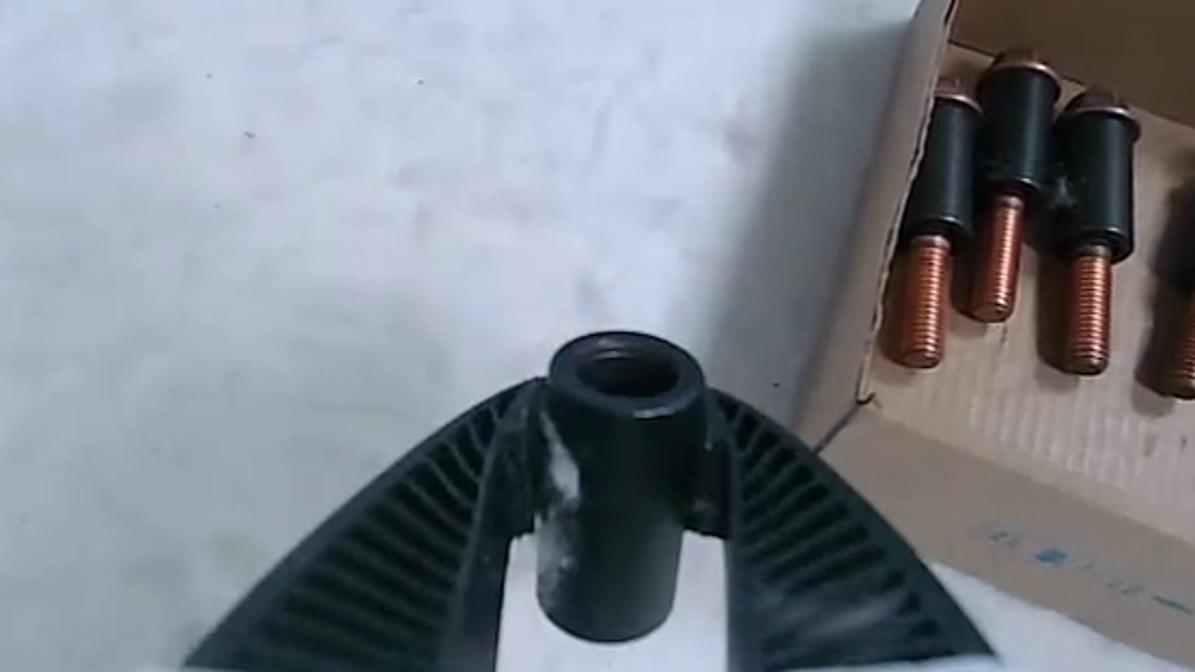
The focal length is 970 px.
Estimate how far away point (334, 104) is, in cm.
23.5
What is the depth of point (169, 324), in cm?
20.3
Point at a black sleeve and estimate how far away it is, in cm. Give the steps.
Pixel: (623, 492)
Edges: (606, 643), (634, 332)
Span in the image = sqrt((634 - 606)^2 + (643 - 332)^2) = 312 px
True span ≈ 4.1 cm
Depth = focal length * true span / span in the image = 970 * 4.1 / 312 = 12.7 cm
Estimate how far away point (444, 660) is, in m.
0.085
